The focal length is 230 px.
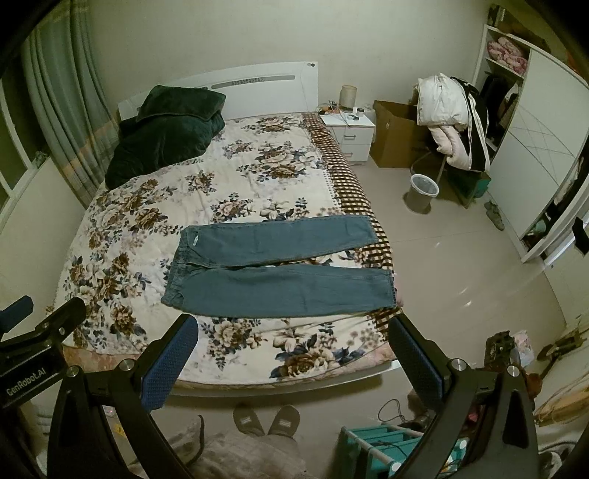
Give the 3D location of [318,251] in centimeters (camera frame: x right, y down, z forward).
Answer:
(9.6, 0.7, 86.8)

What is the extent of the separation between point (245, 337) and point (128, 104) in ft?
6.971

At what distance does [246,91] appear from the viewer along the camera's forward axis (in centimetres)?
150.0

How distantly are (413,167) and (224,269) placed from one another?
2.093 metres

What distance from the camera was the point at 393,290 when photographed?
2.458ft

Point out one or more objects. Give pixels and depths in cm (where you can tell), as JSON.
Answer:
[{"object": "white nightstand", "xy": [350, 133], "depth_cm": 169.8}, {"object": "teal rack", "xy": [383, 442]}]

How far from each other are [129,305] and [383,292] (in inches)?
39.12

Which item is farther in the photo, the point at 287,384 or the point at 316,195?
the point at 316,195

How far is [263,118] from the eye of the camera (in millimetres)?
1598

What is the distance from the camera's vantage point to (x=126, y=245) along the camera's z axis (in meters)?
0.889

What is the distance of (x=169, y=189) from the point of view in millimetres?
1109

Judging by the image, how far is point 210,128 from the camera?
1371 millimetres

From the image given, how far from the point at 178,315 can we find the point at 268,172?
0.836 metres

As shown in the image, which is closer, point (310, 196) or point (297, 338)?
point (297, 338)

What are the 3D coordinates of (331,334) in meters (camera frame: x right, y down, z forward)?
(0.128, 0.286, 0.720)

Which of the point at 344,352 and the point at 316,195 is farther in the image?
the point at 316,195

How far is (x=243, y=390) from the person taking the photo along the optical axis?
0.655 m

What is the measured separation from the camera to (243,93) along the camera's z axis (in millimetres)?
1507
